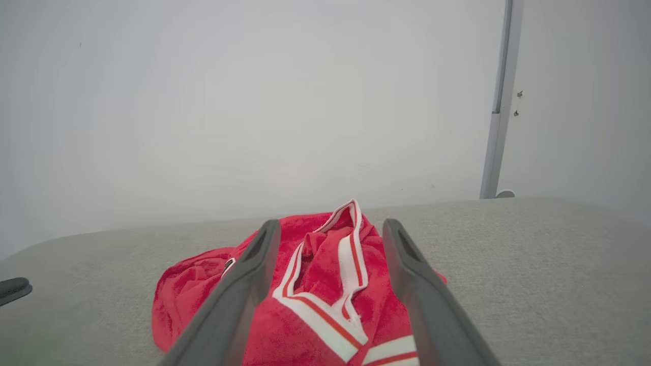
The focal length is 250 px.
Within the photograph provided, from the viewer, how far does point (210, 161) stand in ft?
1.622

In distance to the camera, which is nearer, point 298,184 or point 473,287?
point 473,287

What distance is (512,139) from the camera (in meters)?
0.486

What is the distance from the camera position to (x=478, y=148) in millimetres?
485

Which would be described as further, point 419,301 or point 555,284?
point 555,284

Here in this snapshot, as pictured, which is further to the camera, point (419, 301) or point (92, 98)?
point (92, 98)

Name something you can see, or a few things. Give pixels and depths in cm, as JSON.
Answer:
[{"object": "pale wall", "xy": [254, 101], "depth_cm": 44.9}]

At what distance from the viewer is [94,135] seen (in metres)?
0.471

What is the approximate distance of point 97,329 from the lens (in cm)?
24.5

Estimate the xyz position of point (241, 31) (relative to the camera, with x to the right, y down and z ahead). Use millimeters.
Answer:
(-134, -246, 405)

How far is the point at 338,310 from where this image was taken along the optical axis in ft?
0.535

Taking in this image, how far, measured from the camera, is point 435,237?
0.290 metres

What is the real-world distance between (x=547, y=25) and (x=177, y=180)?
0.736 meters

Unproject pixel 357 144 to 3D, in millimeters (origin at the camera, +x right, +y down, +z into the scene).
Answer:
(63, -73, 481)

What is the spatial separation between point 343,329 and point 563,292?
0.663 ft

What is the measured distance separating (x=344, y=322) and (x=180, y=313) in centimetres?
15.2

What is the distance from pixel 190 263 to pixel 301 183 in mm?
276

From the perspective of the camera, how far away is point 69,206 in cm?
53.3
